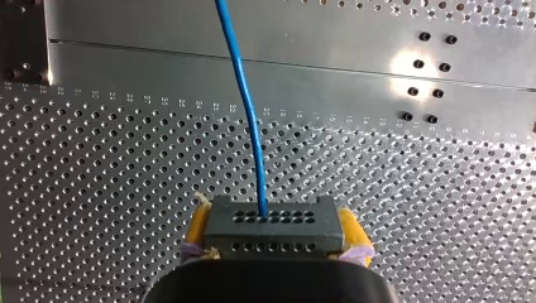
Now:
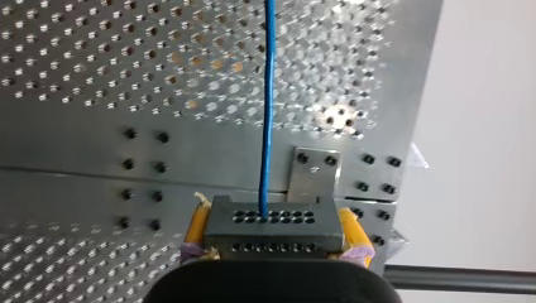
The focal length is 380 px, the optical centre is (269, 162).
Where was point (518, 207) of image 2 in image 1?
out of view
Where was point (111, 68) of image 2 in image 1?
out of view
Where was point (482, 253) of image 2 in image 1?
out of view
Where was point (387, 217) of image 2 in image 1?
out of view
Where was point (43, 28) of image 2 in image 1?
out of view
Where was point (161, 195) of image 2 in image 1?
[440, 92]
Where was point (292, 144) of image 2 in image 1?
out of view
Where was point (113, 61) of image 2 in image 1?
out of view
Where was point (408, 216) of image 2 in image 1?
out of view
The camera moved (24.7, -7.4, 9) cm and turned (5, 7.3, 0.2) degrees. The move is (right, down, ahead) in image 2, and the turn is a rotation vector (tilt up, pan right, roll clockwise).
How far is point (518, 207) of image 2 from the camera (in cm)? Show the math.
In image 1: out of view, so can't triangulate
Depth by eye ≈ 45.0 cm
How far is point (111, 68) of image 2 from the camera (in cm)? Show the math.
In image 1: out of view, so can't triangulate
Depth by eye ≈ 34.7 cm
